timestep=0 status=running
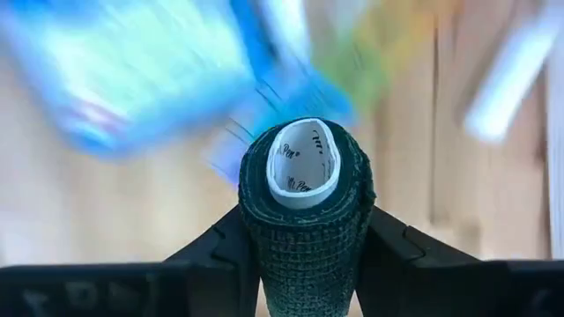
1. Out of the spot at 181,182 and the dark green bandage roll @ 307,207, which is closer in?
That's the dark green bandage roll @ 307,207.
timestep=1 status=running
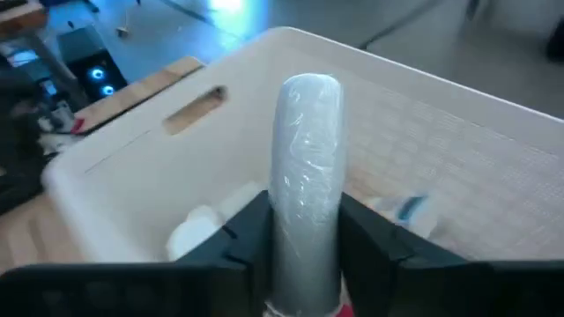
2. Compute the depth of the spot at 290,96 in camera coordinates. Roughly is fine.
93 mm from the camera.
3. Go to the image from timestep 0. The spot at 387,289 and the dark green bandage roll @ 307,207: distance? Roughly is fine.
Around 28 mm.
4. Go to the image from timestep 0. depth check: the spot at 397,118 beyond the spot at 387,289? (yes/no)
Yes
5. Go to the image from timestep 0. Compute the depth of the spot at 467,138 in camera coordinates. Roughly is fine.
It's 214 mm away.
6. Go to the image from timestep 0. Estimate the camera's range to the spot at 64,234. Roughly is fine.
Estimated at 234 mm.
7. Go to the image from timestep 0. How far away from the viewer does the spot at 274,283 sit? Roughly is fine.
Around 77 mm.
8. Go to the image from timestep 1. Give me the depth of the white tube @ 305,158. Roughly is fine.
About 89 mm.
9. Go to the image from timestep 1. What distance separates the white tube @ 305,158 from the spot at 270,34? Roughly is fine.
That's roughly 301 mm.
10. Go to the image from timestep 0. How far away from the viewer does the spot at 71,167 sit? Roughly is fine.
The camera is 223 mm from the spot at 71,167.
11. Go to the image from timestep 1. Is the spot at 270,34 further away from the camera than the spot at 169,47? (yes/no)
No
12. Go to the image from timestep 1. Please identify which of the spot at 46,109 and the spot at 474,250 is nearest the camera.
That would be the spot at 474,250.
